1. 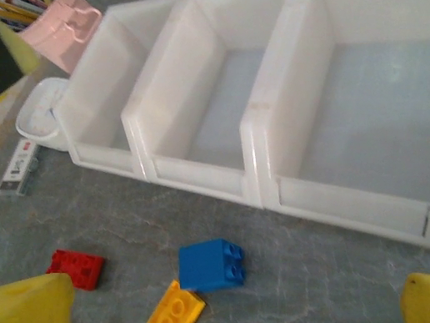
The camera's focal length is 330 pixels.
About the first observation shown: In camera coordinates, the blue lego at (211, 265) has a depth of 23.9 centimetres.
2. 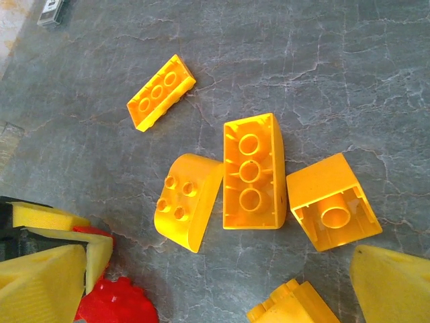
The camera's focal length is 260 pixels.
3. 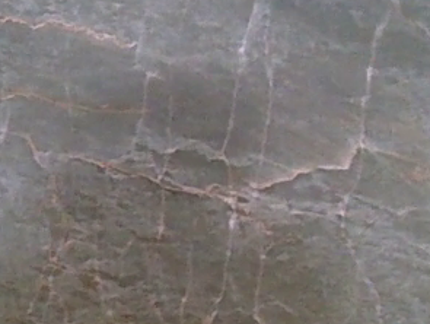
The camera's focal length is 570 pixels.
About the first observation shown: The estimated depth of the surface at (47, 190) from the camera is 43.7 centimetres.
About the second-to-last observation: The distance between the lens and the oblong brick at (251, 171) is 15.2 centimetres.
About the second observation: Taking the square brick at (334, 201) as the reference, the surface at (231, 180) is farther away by 3.5 centimetres.
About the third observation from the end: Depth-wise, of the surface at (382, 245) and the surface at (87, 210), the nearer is the surface at (382, 245).
